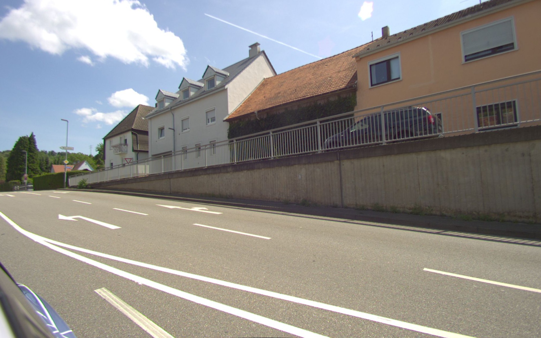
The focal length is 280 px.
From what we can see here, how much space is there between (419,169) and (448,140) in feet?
3.62

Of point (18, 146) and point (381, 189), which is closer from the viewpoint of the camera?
point (381, 189)

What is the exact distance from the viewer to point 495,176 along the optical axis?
721cm

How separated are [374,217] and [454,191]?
2.24 meters

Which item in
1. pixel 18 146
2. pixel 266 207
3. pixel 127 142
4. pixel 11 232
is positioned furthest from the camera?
pixel 18 146

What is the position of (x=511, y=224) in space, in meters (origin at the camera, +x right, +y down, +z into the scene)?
(5.82, 1.30, 6.68)

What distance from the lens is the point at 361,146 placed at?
10.5 m

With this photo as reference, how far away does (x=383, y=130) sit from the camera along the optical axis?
30.1ft

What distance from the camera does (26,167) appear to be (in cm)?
6818

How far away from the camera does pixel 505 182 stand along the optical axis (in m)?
7.10

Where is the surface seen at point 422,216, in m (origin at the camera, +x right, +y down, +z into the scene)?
(4.49, 1.36, 8.10)

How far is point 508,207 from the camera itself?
277 inches

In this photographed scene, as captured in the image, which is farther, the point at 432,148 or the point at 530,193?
the point at 432,148

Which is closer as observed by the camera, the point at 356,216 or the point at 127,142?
the point at 356,216

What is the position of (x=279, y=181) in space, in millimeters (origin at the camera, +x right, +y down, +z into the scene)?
(550, 570, 11955)

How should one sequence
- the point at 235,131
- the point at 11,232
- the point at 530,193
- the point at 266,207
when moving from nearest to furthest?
the point at 530,193
the point at 11,232
the point at 266,207
the point at 235,131

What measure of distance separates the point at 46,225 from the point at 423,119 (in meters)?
11.7

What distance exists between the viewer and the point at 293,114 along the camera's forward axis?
1962 cm

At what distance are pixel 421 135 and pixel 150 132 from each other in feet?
98.1

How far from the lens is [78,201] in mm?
16012

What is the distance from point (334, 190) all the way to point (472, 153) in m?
4.21

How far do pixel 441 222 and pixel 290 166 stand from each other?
5.82 metres

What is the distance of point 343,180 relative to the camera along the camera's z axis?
999cm
